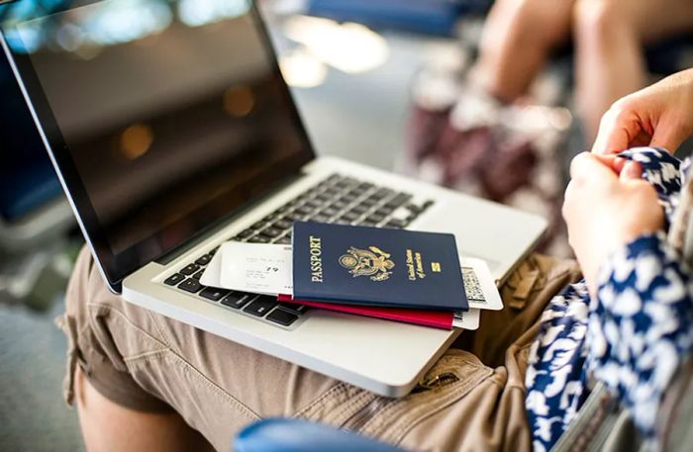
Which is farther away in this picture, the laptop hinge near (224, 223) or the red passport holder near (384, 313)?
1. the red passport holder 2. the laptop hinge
2
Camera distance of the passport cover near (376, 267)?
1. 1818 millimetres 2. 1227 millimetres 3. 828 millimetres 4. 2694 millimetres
3
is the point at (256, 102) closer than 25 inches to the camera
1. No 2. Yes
1
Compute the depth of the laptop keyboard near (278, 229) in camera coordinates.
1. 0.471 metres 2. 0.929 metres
2
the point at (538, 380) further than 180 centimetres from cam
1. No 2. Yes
1
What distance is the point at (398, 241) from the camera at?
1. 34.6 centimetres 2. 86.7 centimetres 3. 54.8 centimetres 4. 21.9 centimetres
2
